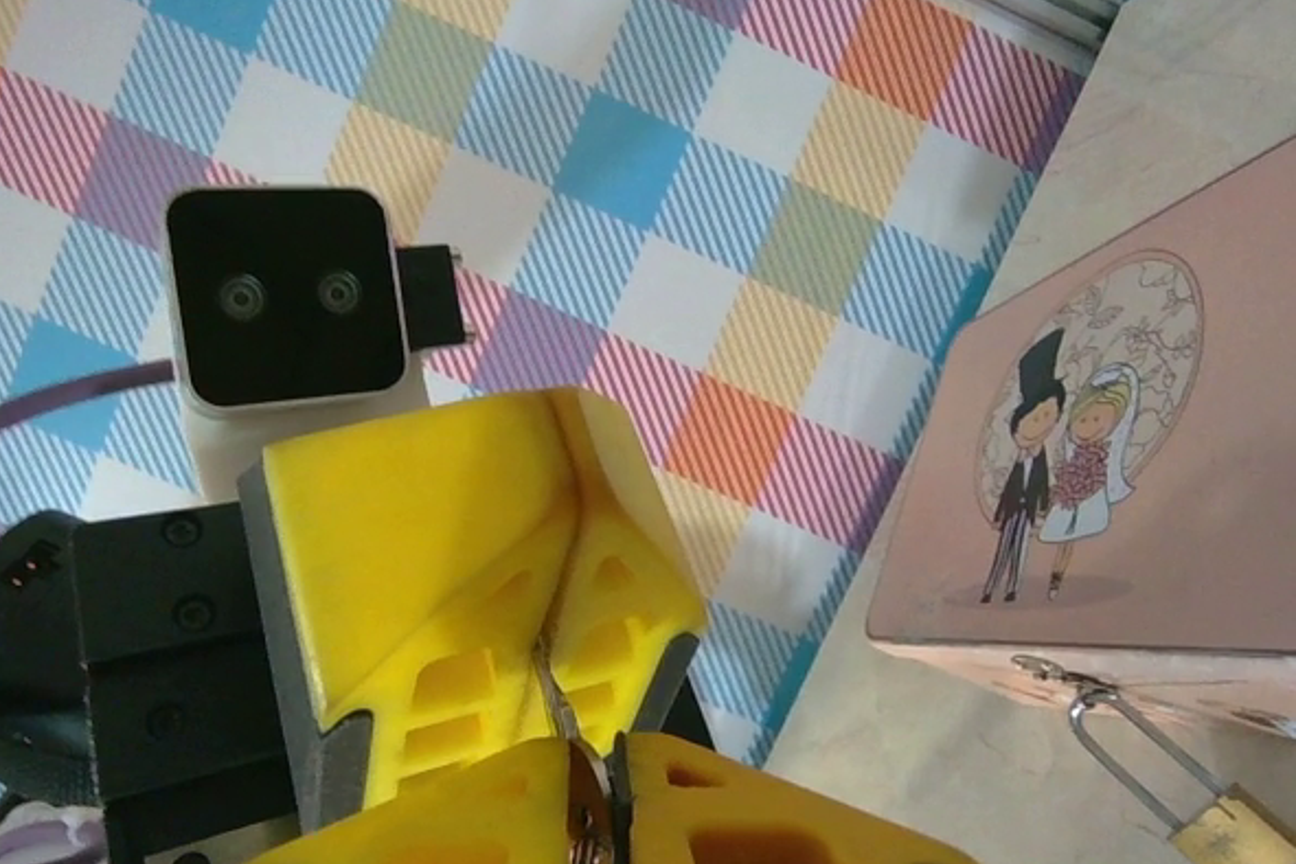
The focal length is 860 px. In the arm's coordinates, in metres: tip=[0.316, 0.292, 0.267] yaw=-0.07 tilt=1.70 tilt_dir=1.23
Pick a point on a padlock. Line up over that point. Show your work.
Padlock: at (1235, 838)
Spot straight below the gripper: (597, 781)
Gap right in the picture ~ -0.017 m (as if seen from straight overhead; perspective puts the point's pixel right of the landing spot)
Gap up in the picture ~ 0.164 m (as if seen from straight overhead; perspective puts the point's pixel below the landing spot)
Picture right, in the arm's axes = (cos(yaw), sin(yaw)) = (cos(-0.07), sin(-0.07)) = (0.998, -0.070)
Picture up, in the arm's axes = (-sin(yaw), cos(yaw)) = (0.070, 0.998)
Move = gap right * picture right + gap up * picture up = -0.017 * (0.998, -0.070) + 0.164 * (0.070, 0.998) = (-0.005, 0.165) m
Goal = tip + move = (0.316, 0.292) + (-0.005, 0.165) = (0.311, 0.457) m
Distance to move = sqrt((-0.005)**2 + 0.165**2) = 0.165 m
Already lined up (within 0.02 m)? 0.165 >= 0.02, so no
